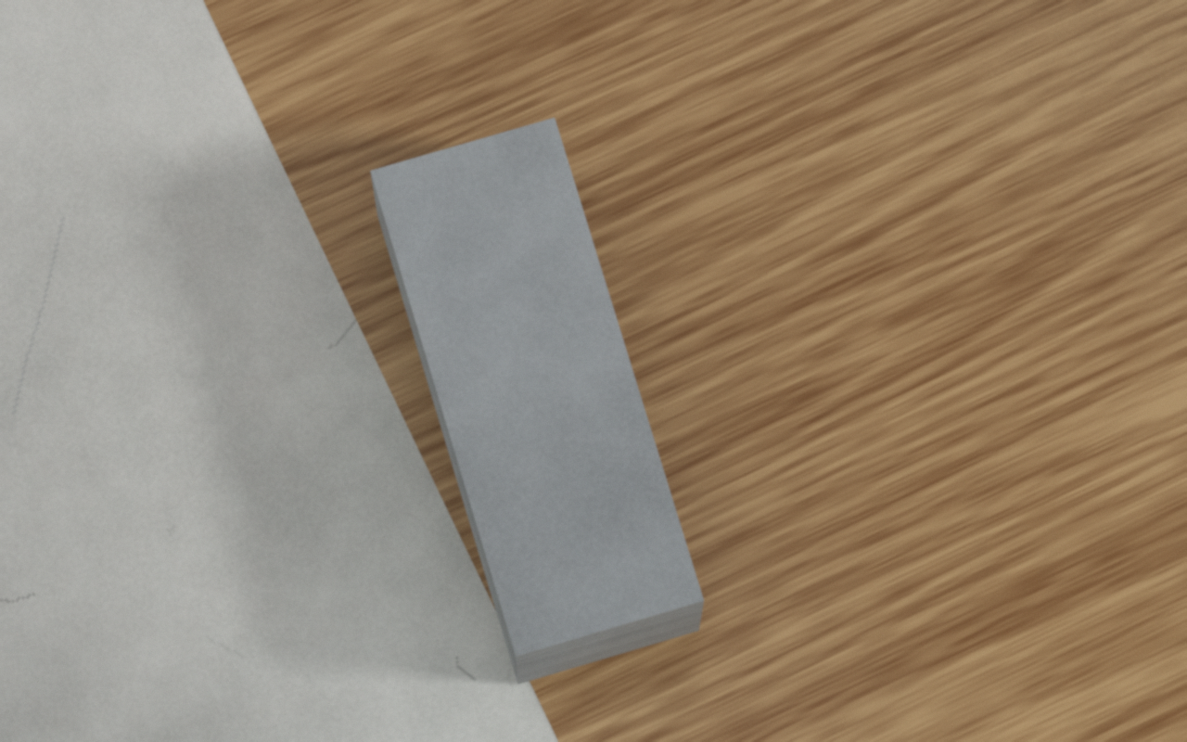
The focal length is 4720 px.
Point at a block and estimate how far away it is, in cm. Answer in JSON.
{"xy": [537, 401], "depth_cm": 93.6}
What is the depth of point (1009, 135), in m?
0.99
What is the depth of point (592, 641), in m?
0.94
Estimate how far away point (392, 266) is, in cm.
98.0
